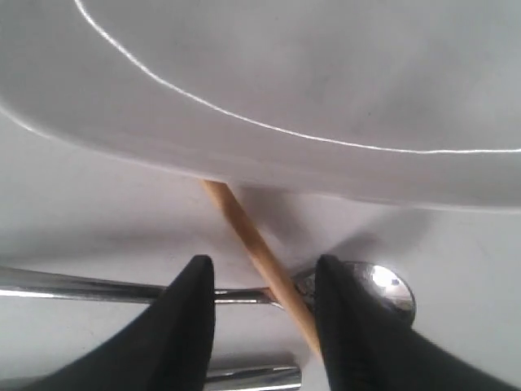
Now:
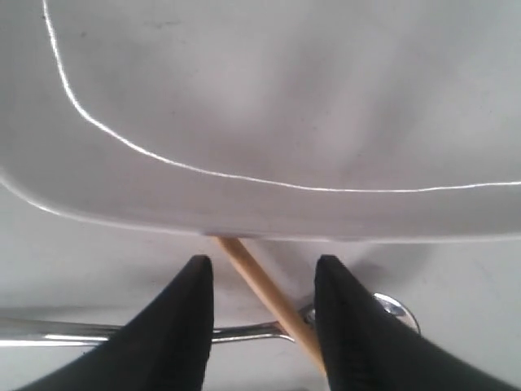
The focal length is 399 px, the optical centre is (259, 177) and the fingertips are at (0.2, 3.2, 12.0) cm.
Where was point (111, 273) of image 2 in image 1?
[100, 220]
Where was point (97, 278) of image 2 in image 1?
[86, 225]
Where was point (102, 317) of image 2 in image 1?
[88, 267]
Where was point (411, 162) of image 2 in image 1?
[421, 125]
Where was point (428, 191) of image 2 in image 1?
[433, 153]
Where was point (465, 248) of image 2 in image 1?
[465, 218]
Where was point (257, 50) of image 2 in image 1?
out of view
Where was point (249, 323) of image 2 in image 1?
[239, 286]
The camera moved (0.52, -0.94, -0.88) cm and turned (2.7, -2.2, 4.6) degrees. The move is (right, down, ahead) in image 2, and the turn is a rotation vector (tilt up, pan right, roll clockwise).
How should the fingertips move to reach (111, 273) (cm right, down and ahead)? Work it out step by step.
Match in image 1: (100, 220)
Lens distortion: small
Corrected for the turn = (100, 220) rotated by (-2.7, 2.2, -4.6) degrees = (121, 250)
Parallax in y = 250 - 273 = -23 px
Pixels from centre = 250 - 177 = 73 px
Depth = (focal length * move down - pixels from centre * move ahead) / parallax = (399 * (-0.94) - 73 * (-0.88)) / (-23) = (-375.06 - (-64.24)) / (-23) = -310.82 / (-23) = 13.5 cm
Right of the camera = (x - centre x) * depth / focal length = (111 - 259) * 13.5 / 399 = -5.0 cm
Down from the camera = (y - centre y) * depth / focal length = (273 - 177) * 13.5 / 399 = 3.2 cm
From the fingertips = (right, down, depth) - fingertips = (-5.0, 3.2, 13.5) - (0.2, 3.2, 12.0) = (-5.2, 0.0, 1.5) cm
Between the fingers? no
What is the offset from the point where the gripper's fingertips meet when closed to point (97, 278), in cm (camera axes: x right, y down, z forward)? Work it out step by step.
Match in image 1: (86, 225)
Lens distortion: small
Corrected for the turn = (86, 225) rotated by (-2.7, 2.2, -4.6) degrees = (108, 256)
Parallax in y = 256 - 278 = -22 px
Pixels from centre = 256 - 177 = 79 px
Depth = (focal length * move down - pixels from centre * move ahead) / parallax = (399 * (-0.94) - 79 * (-0.88)) / (-22) = (-375.06 - (-69.52)) / (-22) = -305.54 / (-22) = 13.9 cm
Right of the camera = (x - centre x) * depth / focal length = (97 - 259) * 13.9 / 399 = -5.6 cm
Down from the camera = (y - centre y) * depth / focal length = (278 - 177) * 13.9 / 399 = 3.5 cm
From the fingertips = (right, down, depth) - fingertips = (-5.6, 3.5, 13.9) - (0.2, 3.2, 12.0) = (-5.8, 0.3, 1.9) cm
Between the fingers? no
